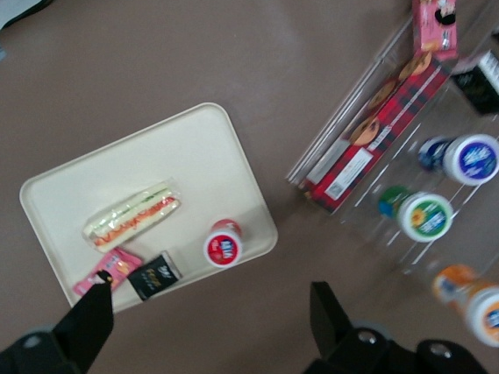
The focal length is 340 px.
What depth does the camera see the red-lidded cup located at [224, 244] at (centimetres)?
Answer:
Around 48.3 centimetres
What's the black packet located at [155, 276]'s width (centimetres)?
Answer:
Around 7.0 centimetres
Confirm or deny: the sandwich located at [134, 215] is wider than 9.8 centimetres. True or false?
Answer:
False
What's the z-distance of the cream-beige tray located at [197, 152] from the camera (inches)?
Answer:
Around 21.8 inches
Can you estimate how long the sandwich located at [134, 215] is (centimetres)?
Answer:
Around 15.2 centimetres
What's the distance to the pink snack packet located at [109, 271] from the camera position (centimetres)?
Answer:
Around 54.4 centimetres
